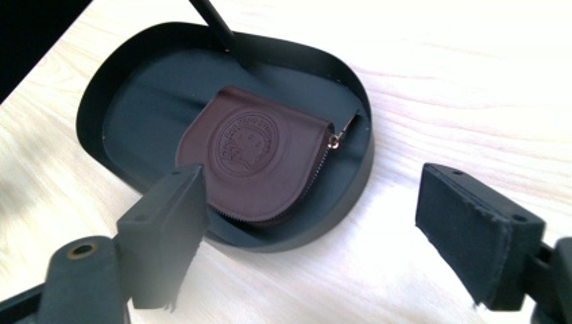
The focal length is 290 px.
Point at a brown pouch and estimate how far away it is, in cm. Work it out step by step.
Pixel: (259, 143)
Opposite edges: (218, 209), (279, 104)
Span in pixels = sqrt((279 - 218)**2 + (209 - 104)**2) = 121 px
True span ~ 8.2 cm
Distance from the camera = focal length * true span / span in pixels = 290 * 8.2 / 121 = 19.7 cm
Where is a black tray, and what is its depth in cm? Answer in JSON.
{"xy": [158, 80], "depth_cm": 30.8}
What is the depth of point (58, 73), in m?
0.39
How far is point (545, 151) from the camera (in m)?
0.17
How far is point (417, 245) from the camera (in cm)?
16.8
